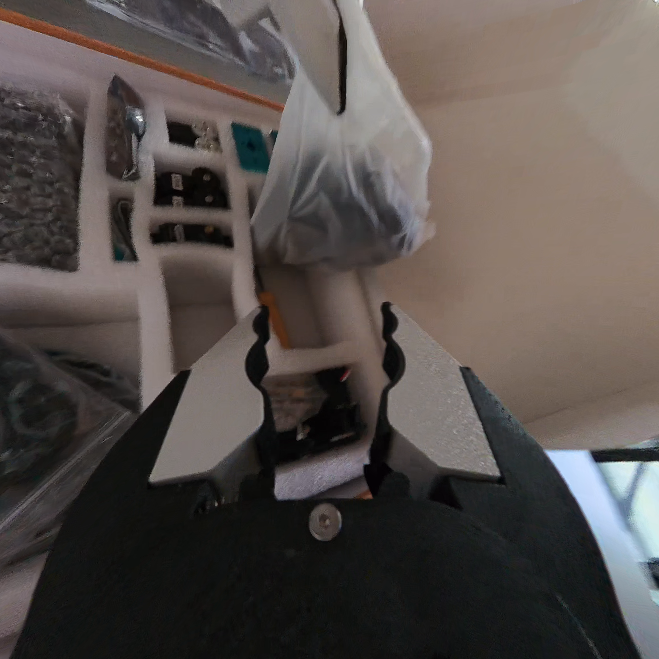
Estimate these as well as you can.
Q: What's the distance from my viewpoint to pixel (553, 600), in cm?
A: That's 4.1 cm.
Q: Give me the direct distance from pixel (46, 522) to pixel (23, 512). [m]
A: Around 0.009 m, point to point.
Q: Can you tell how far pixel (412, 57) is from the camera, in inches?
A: I'd say 10.0 in.
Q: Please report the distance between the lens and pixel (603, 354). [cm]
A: It's 20.8 cm away.
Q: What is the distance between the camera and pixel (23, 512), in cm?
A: Its depth is about 11.0 cm.
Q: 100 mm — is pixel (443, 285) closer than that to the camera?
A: No
